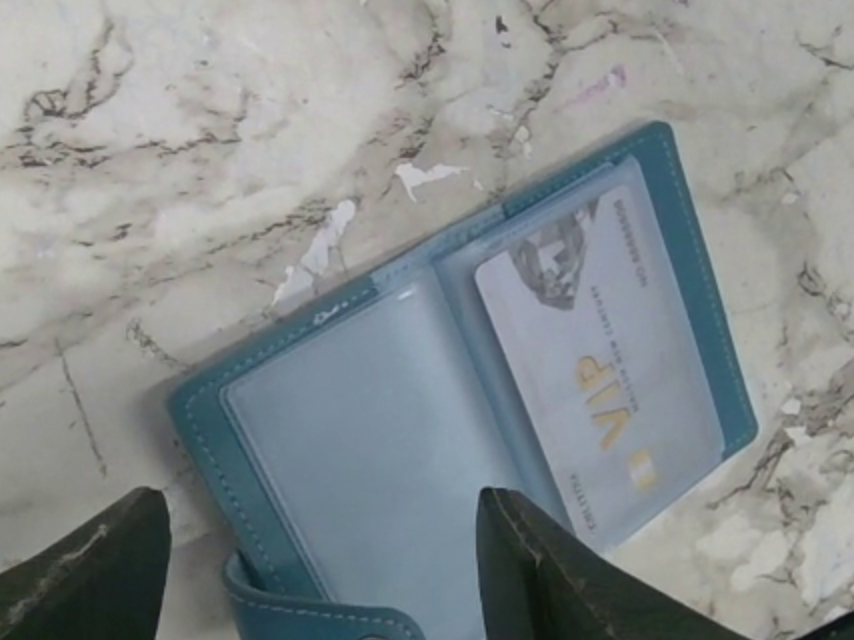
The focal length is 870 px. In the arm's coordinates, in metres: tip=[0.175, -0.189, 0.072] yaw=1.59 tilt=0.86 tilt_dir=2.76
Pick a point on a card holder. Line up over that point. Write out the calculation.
Card holder: at (517, 363)
Where the gripper would land: (239, 459)
Offset right in the image ≈ 0.072 m
Offset up in the image ≈ 0.020 m
Image right, in the arm's axes = (cos(yaw), sin(yaw)) = (cos(1.59), sin(1.59)) = (-0.019, 1.000)
Image up, in the arm's axes = (-sin(yaw), cos(yaw)) = (-1.000, -0.019)
Move = offset right × image right + offset up × image up = 0.072 × (-0.019, 1.000) + 0.020 × (-1.000, -0.019) = (-0.021, 0.072) m
Goal = tip + move = (0.175, -0.189) + (-0.021, 0.072) = (0.154, -0.117) m
Distance to move = √((-0.021)² + 0.072²) = 0.075 m
Already lined up (within 0.02 m)? 0.075 ≥ 0.02, so no
